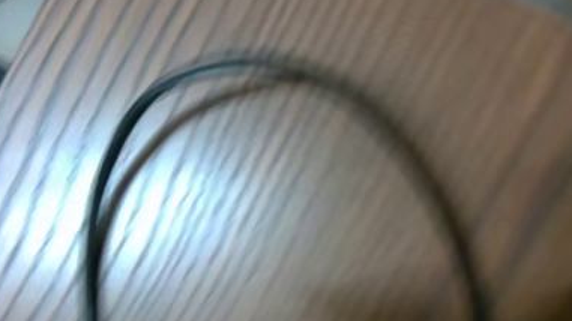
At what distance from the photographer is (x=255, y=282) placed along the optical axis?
0.169 meters

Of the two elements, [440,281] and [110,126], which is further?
[110,126]

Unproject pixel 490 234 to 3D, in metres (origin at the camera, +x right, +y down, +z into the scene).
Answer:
(0.068, 0.025, 0.157)

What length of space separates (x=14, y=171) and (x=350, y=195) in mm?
125

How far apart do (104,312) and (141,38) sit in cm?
10.0

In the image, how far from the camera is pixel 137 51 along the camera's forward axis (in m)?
0.184

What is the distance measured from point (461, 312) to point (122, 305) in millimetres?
119

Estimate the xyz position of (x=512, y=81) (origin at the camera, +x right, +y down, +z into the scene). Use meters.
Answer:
(0.076, -0.026, 0.160)

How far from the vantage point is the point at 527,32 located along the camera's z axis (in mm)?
161

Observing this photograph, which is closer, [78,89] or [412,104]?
[412,104]

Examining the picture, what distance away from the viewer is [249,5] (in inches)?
7.02

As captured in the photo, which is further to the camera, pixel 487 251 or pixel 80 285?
pixel 80 285

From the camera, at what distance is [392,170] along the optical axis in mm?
164

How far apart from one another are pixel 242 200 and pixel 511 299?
0.318ft

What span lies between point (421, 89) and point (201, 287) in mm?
103

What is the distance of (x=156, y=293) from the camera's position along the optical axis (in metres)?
0.175

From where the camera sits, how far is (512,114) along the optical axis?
6.27 inches

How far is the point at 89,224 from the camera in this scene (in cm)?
18.1

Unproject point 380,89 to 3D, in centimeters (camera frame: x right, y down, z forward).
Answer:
(3.3, -2.4, 16.8)

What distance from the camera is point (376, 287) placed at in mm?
162

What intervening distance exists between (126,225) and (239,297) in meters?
0.049
